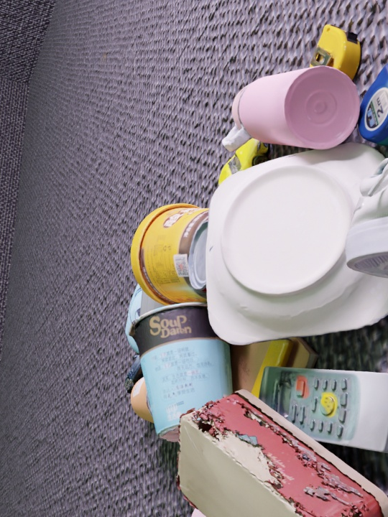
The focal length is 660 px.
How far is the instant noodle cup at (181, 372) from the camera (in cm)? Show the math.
Edges: (147, 312), (177, 440)
Physical span parallel to the image plane ~ 13.6 cm
Span in the image = sqrt((177 - 147)**2 + (440 - 312)**2) = 131 px
Depth = focal length * physical span / span in the image = 660 * 13.6 / 131 = 68.5 cm
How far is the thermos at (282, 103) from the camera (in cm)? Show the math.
Edges: (231, 109), (359, 106)
Physical span parallel to the image plane ~ 11.9 cm
Span in the image = sqrt((359 - 231)**2 + (109 - 106)**2) = 128 px
Depth = focal length * physical span / span in the image = 660 * 11.9 / 128 = 61.4 cm
